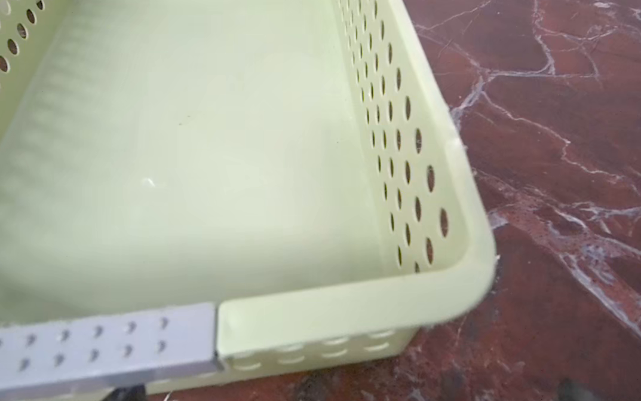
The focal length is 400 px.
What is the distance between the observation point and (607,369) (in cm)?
16.0

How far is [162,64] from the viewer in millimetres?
257

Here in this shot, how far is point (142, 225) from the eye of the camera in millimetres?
196

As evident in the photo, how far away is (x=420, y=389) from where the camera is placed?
6.26 inches

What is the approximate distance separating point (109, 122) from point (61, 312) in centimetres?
10.1

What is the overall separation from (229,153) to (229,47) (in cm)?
8.7

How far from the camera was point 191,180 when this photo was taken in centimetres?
20.9

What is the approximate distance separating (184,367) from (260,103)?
0.171 m

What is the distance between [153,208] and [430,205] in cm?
13.8

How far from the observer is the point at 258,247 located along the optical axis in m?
0.189

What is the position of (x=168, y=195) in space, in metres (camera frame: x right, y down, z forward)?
(-0.074, -0.003, 0.204)

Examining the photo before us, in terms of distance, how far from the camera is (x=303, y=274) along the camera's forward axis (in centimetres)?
18.2

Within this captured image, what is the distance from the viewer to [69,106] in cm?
23.8

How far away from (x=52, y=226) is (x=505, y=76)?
267 millimetres

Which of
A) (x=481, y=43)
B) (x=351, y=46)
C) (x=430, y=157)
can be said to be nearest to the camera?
(x=430, y=157)

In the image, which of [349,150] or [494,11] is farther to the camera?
[494,11]

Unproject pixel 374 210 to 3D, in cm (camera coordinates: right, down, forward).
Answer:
(2.7, 0.4, 19.6)

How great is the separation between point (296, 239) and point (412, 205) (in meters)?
0.068

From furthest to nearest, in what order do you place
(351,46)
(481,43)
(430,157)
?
(481,43) → (351,46) → (430,157)

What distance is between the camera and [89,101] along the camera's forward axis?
0.240 m

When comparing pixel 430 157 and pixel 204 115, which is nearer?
pixel 430 157

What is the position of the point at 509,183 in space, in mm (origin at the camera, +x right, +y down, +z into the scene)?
(101, -9, 209)
